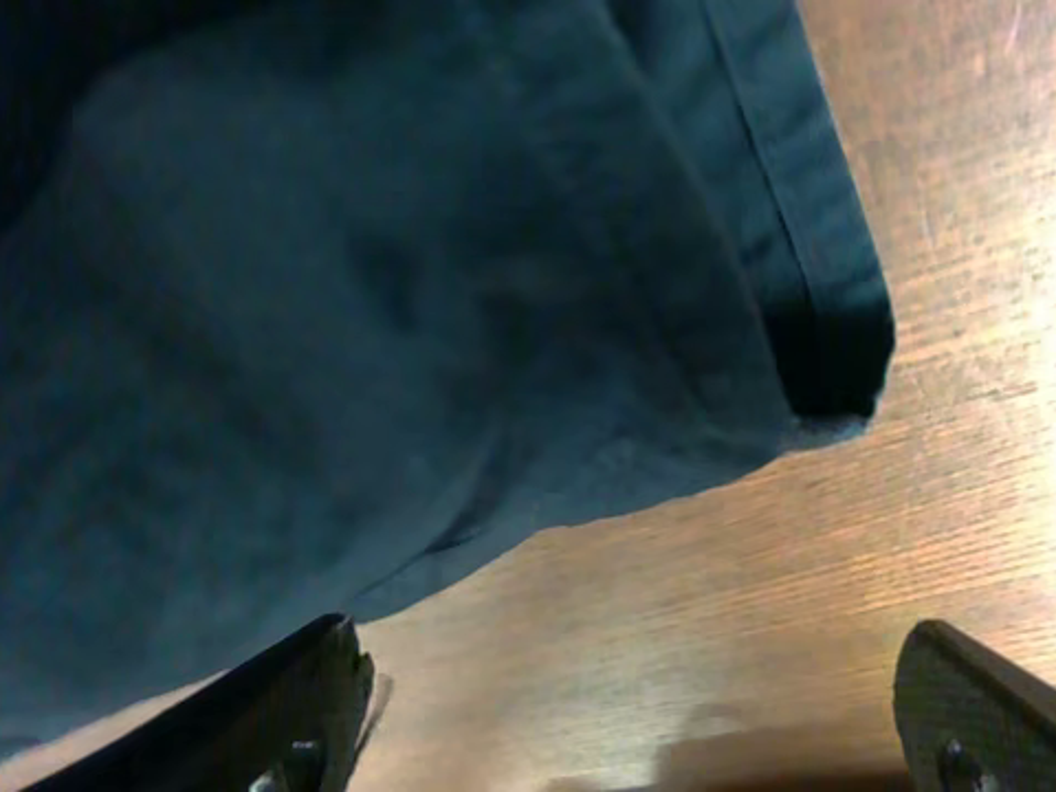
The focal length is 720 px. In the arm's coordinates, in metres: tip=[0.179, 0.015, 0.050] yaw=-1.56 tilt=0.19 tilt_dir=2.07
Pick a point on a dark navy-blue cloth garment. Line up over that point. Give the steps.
Dark navy-blue cloth garment: at (408, 289)
Spot straight below the gripper: (679, 425)
Error right in the image ≈ -0.056 m
Error up in the image ≈ 0.026 m
Image right, in the arm's axes = (cos(yaw), sin(yaw)) = (cos(-1.56), sin(-1.56)) = (0.011, -1.000)
Image up, in the arm's axes = (-sin(yaw), cos(yaw)) = (1.000, 0.011)
Move = error right × image right + error up × image up = -0.056 × (0.011, -1.000) + 0.026 × (1.000, 0.011) = (0.025, 0.056) m
Target = tip + move = (0.179, 0.015) + (0.025, 0.056) = (0.204, 0.071) m
Distance to move = √(0.025² + 0.056²) = 0.061 m
Already lined up (within 0.02 m)? 0.061 ≥ 0.02, so no
